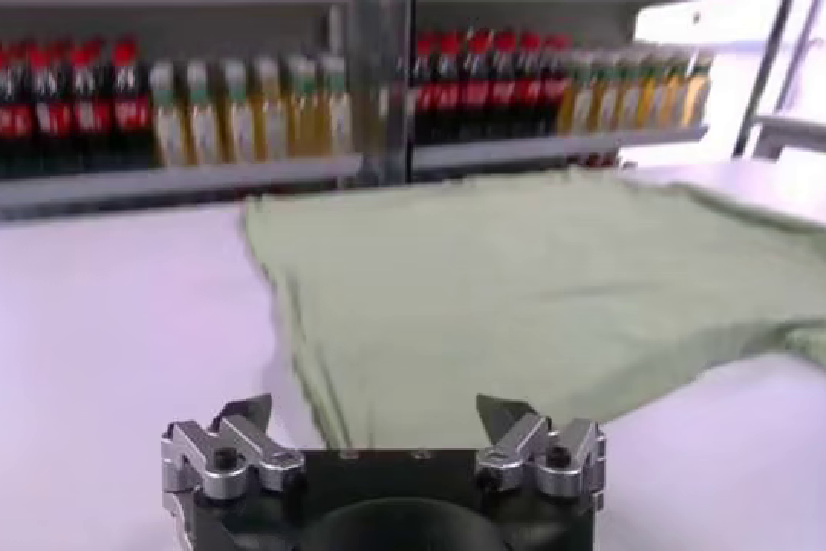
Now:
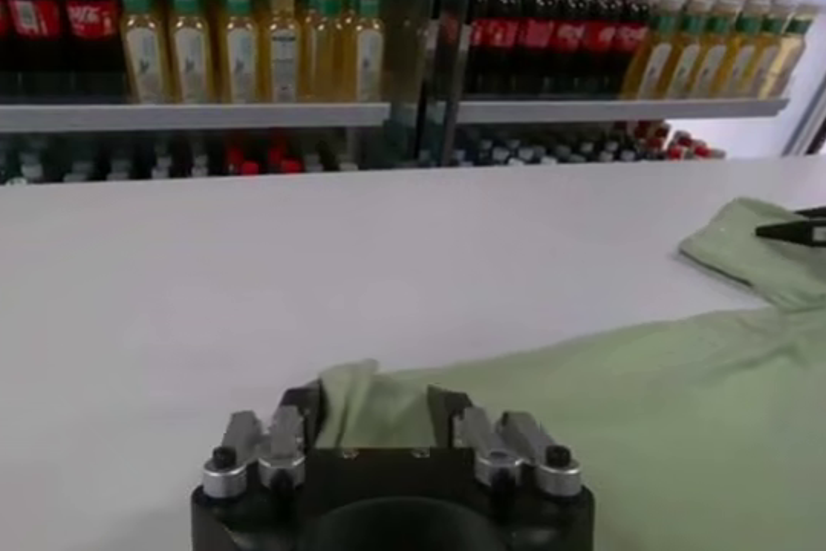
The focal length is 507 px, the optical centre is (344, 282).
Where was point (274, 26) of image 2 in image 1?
[266, 105]
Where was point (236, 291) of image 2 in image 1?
[226, 255]
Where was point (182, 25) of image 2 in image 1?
[197, 110]
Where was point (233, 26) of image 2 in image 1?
[235, 108]
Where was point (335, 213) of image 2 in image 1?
[293, 217]
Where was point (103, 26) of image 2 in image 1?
[139, 117]
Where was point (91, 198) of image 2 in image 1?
[140, 218]
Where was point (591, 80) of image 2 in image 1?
[529, 124]
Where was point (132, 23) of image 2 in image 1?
[160, 112]
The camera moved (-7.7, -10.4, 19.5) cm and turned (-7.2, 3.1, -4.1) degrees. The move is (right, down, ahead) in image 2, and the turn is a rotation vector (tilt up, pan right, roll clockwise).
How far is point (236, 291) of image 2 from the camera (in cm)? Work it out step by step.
Same point in image 1: (226, 255)
Lens distortion: small
Corrected for the turn = (226, 255) rotated by (7.2, -3.1, 4.1) degrees = (199, 180)
Disparity in y = 180 - 291 = -111 px
Pixels from centre = 180 - 282 = -102 px
Depth = (focal length × move down - pixels from centre × move ahead) / disparity = (507 × (-10.4) - (-102) × 19.5) / (-111) = (-5272.8 - (-1989)) / (-111) = -3283.8 / (-111) = 29.6 cm
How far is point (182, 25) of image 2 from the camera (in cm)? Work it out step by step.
Same point in image 1: (197, 110)
Lens distortion: small
Corrected for the turn = (197, 110) rotated by (7.2, -3.1, 4.1) degrees = (174, 20)
Disparity in x = 174 - 182 = -8 px, too small to triangulate
Depth by eye ≈ 75.9 cm
